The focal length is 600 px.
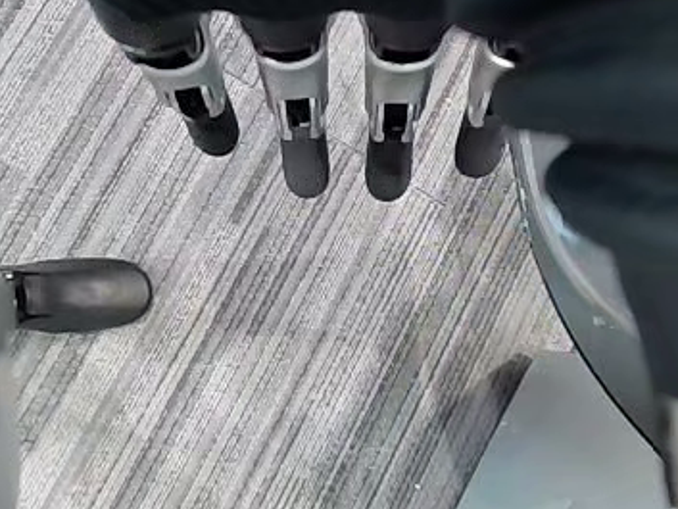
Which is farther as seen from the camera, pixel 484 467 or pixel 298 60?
pixel 484 467

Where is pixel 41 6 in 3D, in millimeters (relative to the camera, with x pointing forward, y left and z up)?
(593, 284, 236)

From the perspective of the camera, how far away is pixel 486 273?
629mm

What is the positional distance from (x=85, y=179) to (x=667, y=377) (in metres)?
0.595

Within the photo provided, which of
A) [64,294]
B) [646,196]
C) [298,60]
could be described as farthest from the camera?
[64,294]

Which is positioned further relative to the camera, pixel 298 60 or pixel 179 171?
pixel 179 171

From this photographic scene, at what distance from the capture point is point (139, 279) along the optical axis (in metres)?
0.574

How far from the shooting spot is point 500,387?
0.624m

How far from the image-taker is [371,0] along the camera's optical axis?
82 millimetres

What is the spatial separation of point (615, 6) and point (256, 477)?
1.969ft

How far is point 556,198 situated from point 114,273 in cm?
55.3

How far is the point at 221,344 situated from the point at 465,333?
9.84 inches

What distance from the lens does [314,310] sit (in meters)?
0.601

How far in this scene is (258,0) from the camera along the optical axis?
8.6cm

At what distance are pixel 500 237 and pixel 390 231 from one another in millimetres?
119

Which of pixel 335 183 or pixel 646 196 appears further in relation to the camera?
pixel 335 183

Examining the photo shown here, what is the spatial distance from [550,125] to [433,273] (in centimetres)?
56.4

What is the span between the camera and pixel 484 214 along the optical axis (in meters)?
0.630

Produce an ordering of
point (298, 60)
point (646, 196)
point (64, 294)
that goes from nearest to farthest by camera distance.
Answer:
point (646, 196) → point (298, 60) → point (64, 294)

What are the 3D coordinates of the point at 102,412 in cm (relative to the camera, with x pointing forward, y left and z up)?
(57.5, 22.4, -15.0)

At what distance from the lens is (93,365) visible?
57.5 cm

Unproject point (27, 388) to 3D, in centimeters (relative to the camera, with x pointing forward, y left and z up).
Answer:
(56.7, 28.9, -12.5)

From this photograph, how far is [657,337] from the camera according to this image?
2.50 inches
